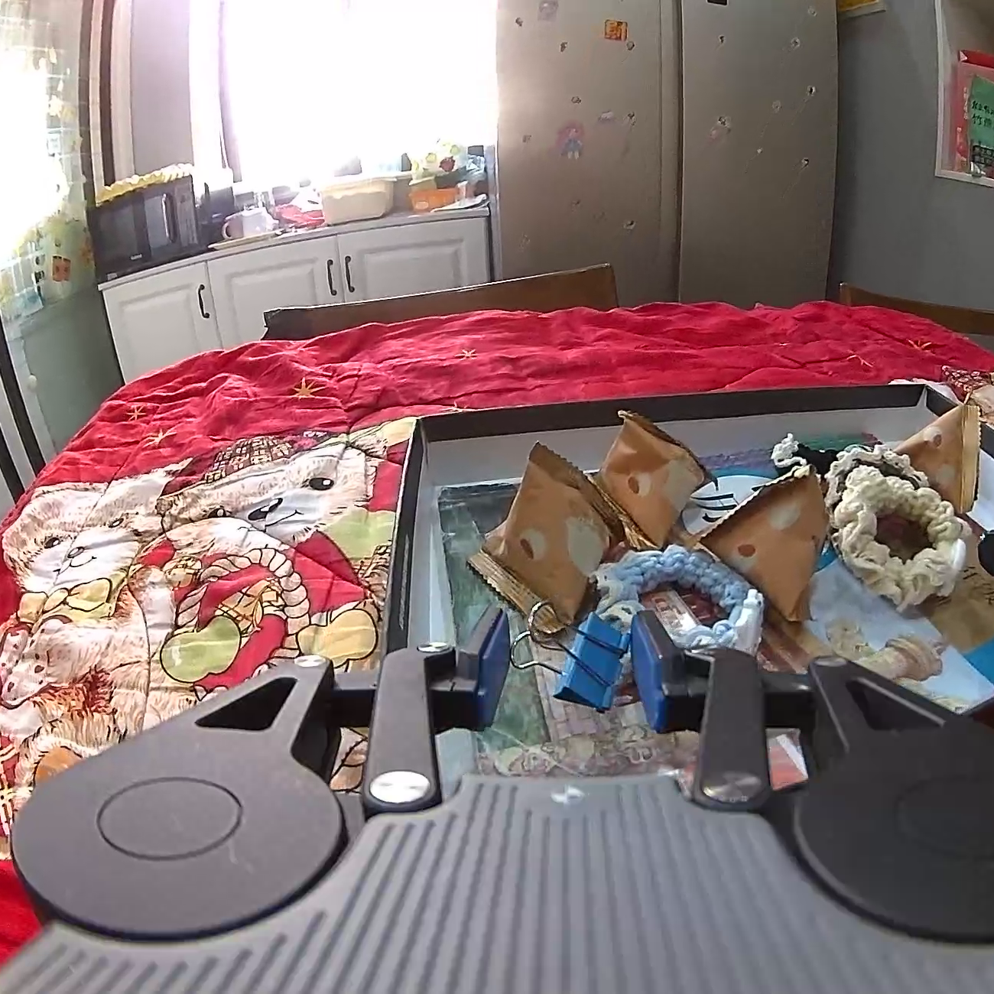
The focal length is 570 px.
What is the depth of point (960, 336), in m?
0.538
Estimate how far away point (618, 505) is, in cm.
25.1
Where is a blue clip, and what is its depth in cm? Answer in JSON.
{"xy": [595, 661], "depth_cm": 13.9}
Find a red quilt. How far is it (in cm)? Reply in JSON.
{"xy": [203, 536], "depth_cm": 25.7}
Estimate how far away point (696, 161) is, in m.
1.218
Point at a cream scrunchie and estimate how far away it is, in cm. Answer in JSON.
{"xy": [904, 581], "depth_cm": 18.8}
